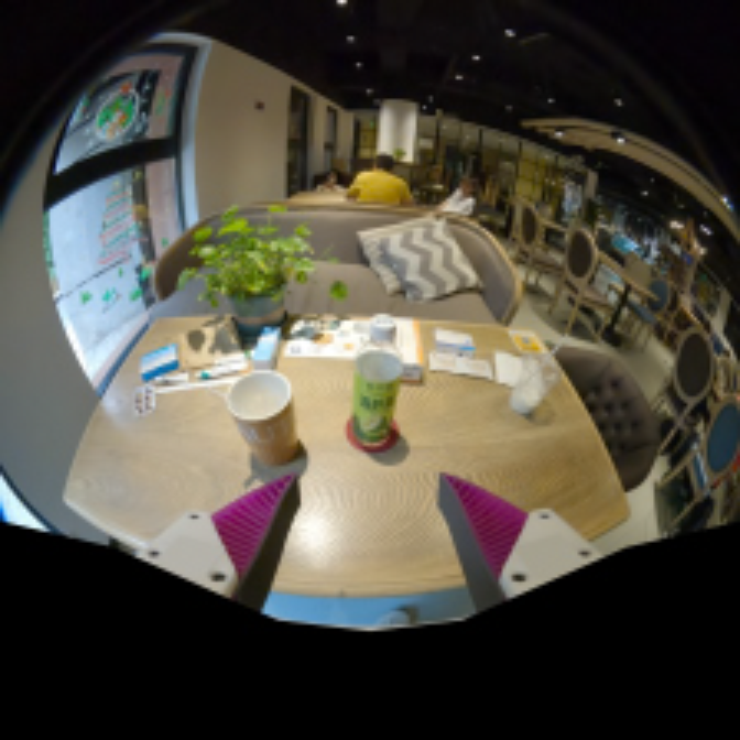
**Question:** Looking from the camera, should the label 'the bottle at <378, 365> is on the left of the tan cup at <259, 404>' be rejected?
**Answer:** yes

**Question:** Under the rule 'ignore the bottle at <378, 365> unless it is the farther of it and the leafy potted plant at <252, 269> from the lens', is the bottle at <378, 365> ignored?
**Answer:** yes

